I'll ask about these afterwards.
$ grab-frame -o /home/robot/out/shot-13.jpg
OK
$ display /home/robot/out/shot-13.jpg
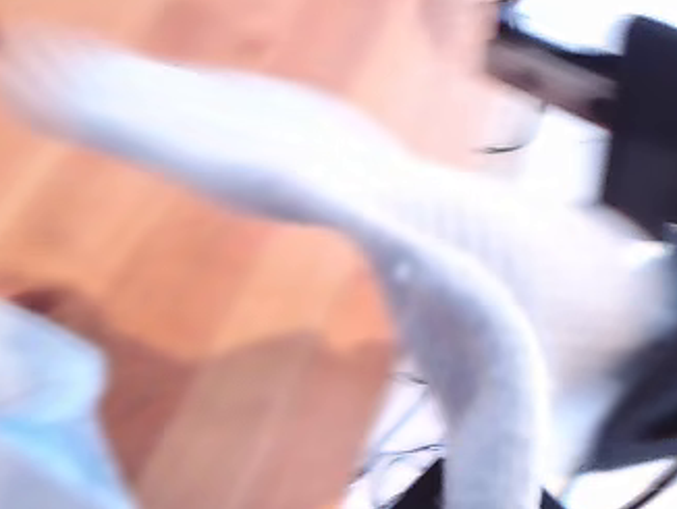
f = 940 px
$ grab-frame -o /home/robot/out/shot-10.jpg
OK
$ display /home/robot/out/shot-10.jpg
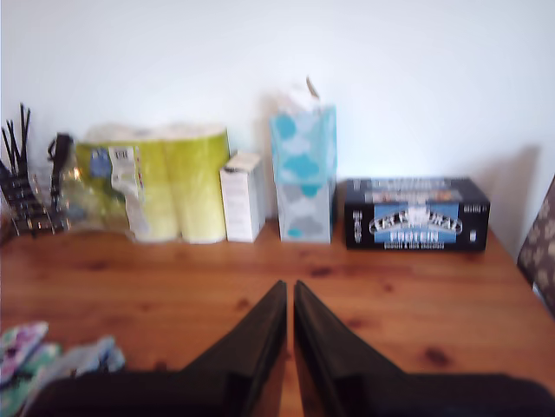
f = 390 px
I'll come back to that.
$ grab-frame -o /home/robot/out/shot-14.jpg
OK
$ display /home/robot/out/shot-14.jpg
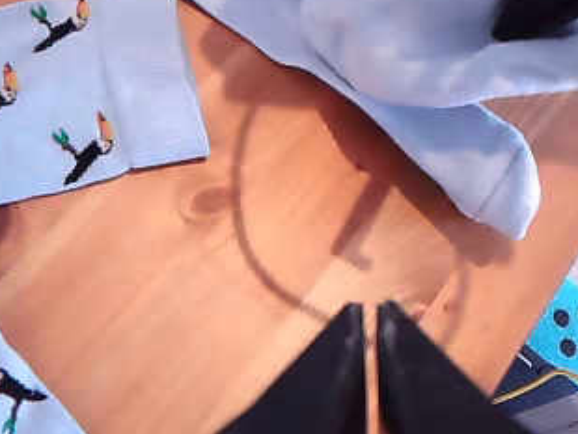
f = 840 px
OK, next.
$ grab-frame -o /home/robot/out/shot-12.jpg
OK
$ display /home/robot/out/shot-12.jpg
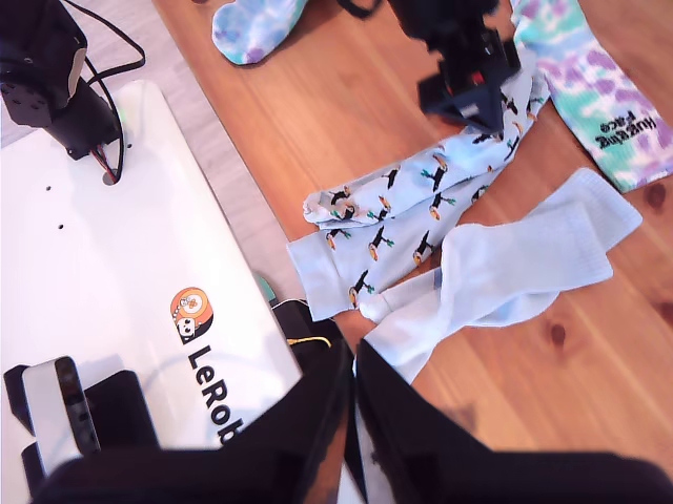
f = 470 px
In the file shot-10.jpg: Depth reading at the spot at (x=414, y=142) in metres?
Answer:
0.740 m
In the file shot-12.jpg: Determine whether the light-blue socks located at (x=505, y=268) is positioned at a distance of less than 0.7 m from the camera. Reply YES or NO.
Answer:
YES
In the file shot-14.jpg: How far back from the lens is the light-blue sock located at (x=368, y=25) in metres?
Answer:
0.344 m
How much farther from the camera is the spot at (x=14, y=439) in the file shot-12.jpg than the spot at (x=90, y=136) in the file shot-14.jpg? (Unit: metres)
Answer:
0.062 m
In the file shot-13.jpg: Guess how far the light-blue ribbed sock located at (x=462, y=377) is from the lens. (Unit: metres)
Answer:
0.100 m
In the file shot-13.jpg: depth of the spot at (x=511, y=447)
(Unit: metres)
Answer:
0.096 m
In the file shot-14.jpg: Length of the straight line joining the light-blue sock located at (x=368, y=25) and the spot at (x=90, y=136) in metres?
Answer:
0.121 m
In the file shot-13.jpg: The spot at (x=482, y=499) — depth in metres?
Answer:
0.095 m
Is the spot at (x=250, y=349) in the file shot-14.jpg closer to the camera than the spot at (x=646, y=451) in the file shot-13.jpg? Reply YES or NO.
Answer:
NO
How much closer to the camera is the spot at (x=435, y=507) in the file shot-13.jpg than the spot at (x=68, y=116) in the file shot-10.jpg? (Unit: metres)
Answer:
0.733 m
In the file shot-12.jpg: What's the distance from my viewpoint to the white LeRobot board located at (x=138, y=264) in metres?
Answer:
0.437 m
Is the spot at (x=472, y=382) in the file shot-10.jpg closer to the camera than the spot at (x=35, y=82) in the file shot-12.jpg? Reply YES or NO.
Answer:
YES
